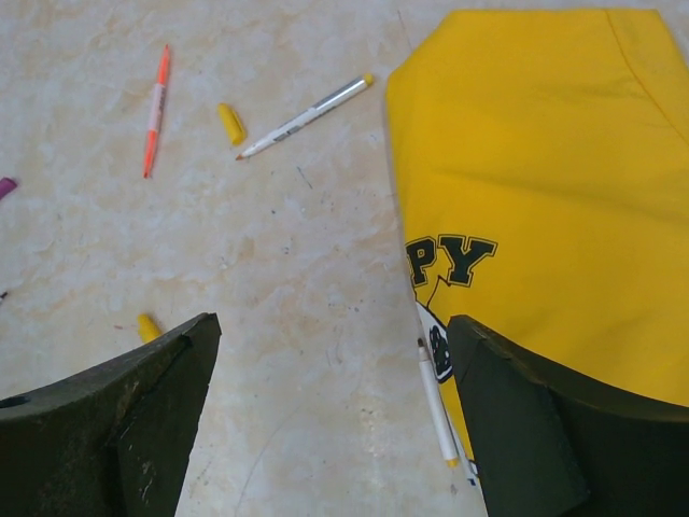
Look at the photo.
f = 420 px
If a hook dragged the yellow cap at (235,129) horizontally until it reached the nearer side edge of the picture, would it move left or right?
A. right
B. left
B.
To slide the yellow cap at (235,129) toward the centre of the photo, which side of it should I push, left or right?
A. left
B. right
A.
